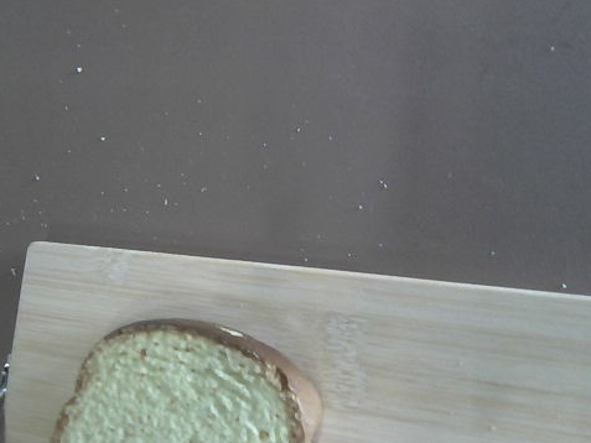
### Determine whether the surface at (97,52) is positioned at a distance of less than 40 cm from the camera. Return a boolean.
true

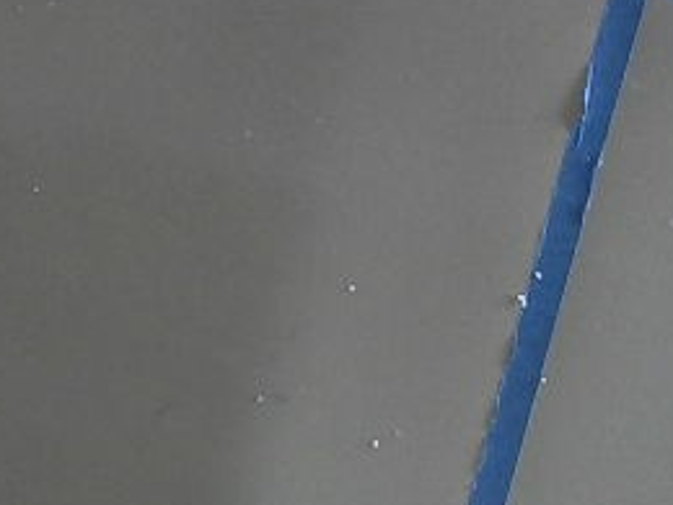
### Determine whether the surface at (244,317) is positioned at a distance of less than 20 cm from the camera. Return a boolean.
false

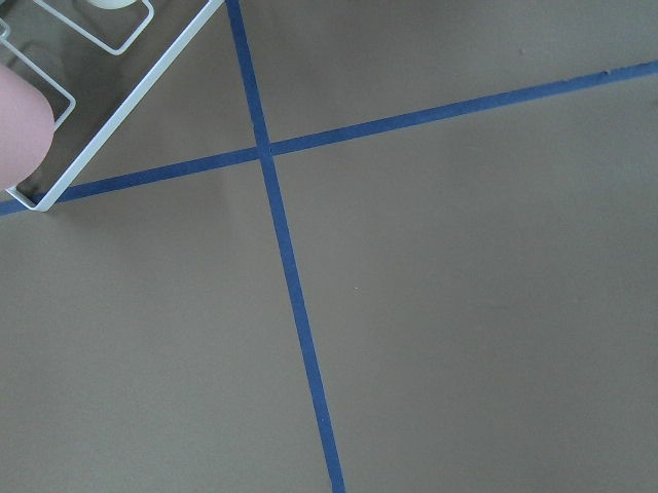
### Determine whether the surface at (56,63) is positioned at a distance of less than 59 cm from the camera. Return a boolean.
true

